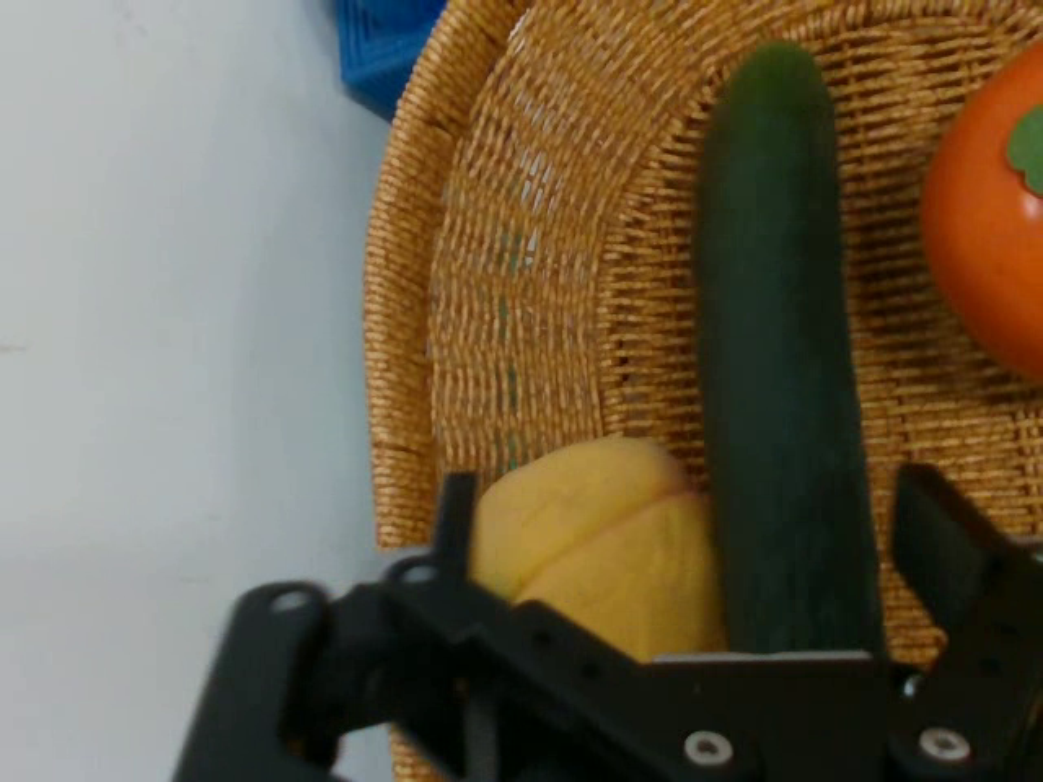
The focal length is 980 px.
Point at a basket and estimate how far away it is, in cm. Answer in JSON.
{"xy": [530, 302], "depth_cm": 29.7}
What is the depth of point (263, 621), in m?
0.128
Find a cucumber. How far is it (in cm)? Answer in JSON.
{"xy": [776, 373], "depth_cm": 21.7}
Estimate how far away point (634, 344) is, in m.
0.298
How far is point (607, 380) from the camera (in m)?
0.300
